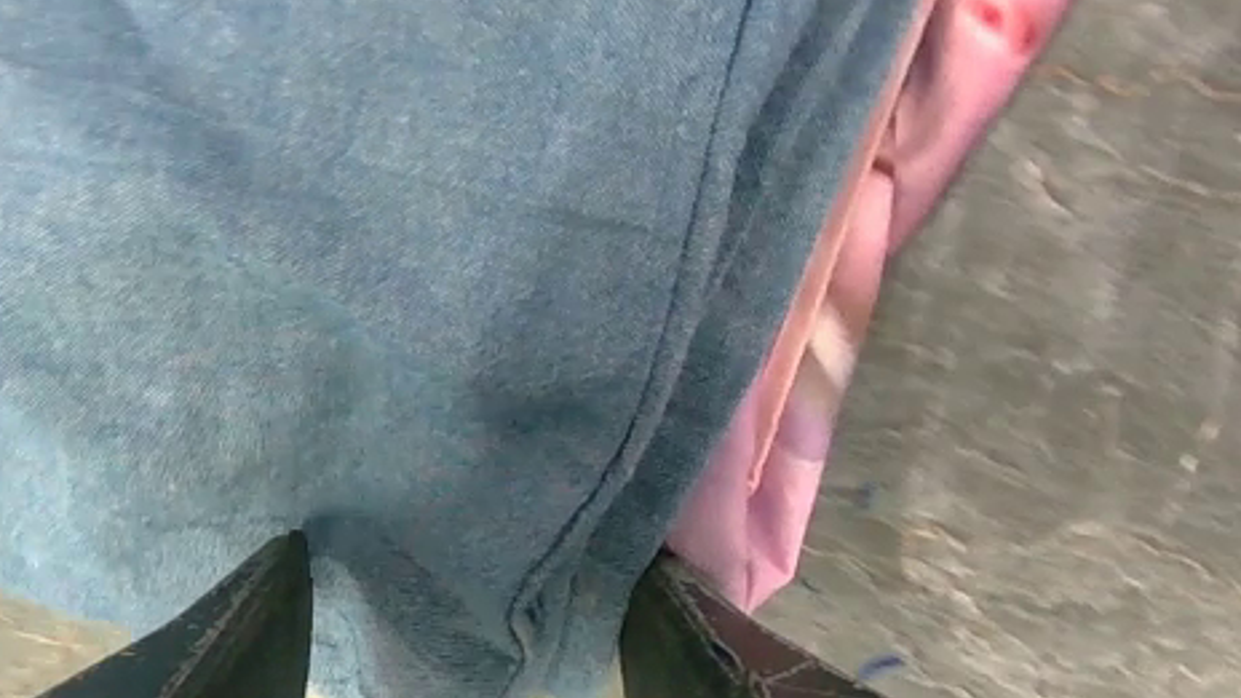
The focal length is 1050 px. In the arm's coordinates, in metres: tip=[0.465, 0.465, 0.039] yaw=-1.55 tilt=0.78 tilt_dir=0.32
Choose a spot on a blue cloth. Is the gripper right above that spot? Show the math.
Blue cloth: pixel (132, 193)
Going straight down, the gripper lands at: (460, 570)
Offset right in the picture ≈ -0.032 m
Offset up in the picture ≈ 0.052 m
Picture right, in the arm's axes = (cos(yaw), sin(yaw)) = (cos(-1.55), sin(-1.55)) = (0.021, -1.000)
Picture up, in the arm's axes = (-sin(yaw), cos(yaw)) = (1.000, 0.021)
Move = offset right · picture right + offset up · picture up = -0.032 · (0.021, -1.000) + 0.052 · (1.000, 0.021) = (0.051, 0.033) m
New position = tip + move = (0.465, 0.465) + (0.051, 0.033) = (0.516, 0.498) m
Distance to move = √(0.051² + 0.033²) = 0.061 m
Lined up (within 0.02 m)? 0.061 ≥ 0.02, so no
